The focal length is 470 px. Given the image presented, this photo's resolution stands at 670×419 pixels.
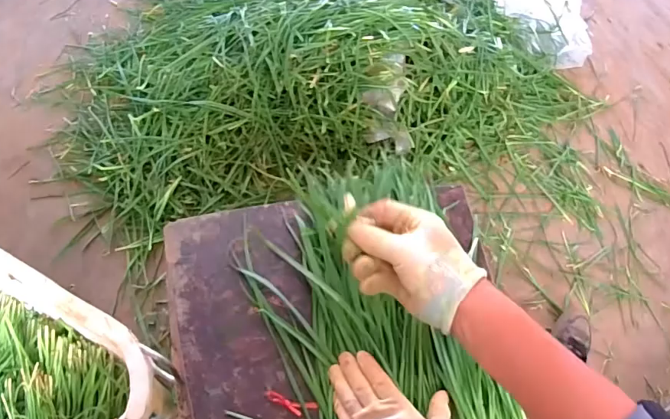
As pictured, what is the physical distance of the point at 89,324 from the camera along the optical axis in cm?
46.2

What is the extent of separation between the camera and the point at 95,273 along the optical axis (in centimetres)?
84.5

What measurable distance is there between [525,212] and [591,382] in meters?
0.736

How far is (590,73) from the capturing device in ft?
4.315

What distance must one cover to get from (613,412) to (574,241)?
2.584 feet

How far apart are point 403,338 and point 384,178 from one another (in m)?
0.226

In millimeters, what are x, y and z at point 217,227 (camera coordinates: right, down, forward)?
(-157, 19, 614)

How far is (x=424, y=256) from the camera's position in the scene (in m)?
0.390

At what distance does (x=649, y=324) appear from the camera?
95.7 centimetres

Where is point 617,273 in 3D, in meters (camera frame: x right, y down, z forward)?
(0.687, 0.134, 0.994)

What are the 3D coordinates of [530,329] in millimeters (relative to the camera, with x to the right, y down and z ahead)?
(160, 96, 353)

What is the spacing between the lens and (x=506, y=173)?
105.7 cm

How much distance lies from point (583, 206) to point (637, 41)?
0.989 m

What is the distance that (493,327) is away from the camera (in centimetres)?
36.5

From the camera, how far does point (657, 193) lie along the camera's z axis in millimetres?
1159

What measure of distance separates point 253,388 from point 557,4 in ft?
4.549

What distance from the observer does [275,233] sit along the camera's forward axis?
622 mm
